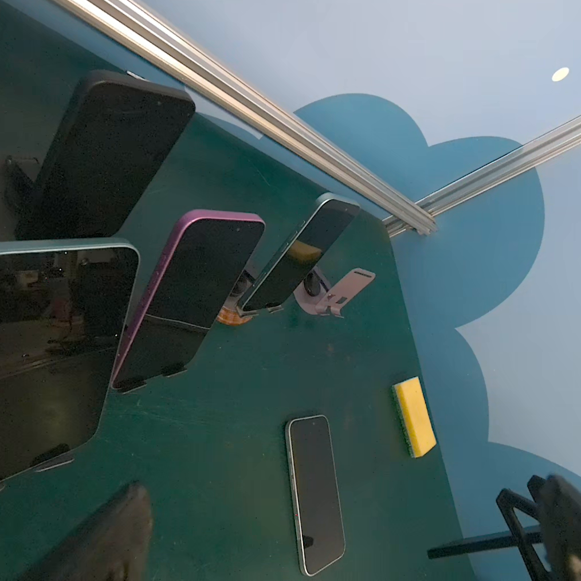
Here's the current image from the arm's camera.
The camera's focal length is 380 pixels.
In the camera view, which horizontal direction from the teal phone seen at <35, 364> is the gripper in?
right

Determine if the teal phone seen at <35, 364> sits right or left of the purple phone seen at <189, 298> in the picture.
left

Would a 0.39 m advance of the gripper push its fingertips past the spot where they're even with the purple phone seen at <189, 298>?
Yes

